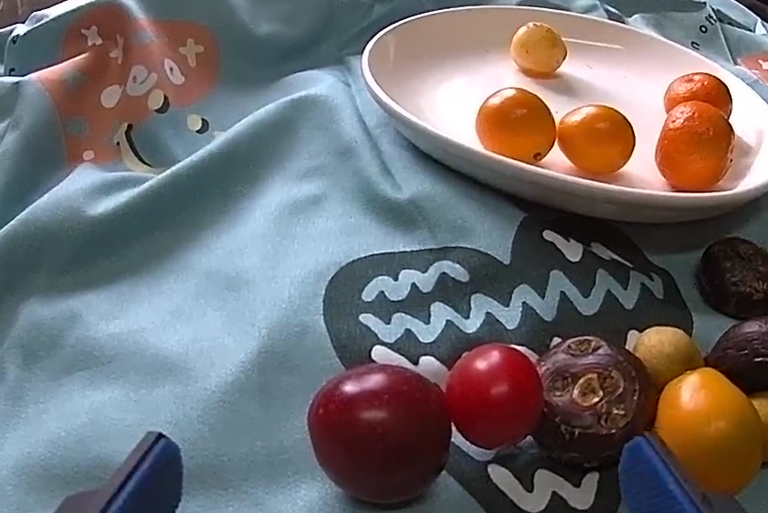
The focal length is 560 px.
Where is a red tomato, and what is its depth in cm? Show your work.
Location: (493, 395)
Opposite edges: (480, 346), (509, 447)
Span in pixels = √((509 − 480)² + (447 − 346)²) = 105 px
Actual span ≈ 3.0 cm
Distance = focal length × actual span ÷ span in pixels = 560 × 3.0 ÷ 105 = 16.0 cm
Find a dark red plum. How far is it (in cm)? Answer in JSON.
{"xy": [379, 434], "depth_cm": 14.0}
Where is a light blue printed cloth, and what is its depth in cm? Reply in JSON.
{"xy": [126, 292], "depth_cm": 20.8}
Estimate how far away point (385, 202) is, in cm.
24.8
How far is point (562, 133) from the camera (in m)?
0.259
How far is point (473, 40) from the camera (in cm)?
37.1
